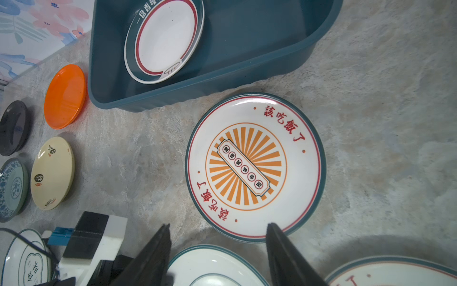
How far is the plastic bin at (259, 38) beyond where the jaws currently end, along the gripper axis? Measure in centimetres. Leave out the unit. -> 21.3
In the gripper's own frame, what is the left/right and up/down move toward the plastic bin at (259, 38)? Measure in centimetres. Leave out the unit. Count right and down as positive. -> [+6.7, -11.0]
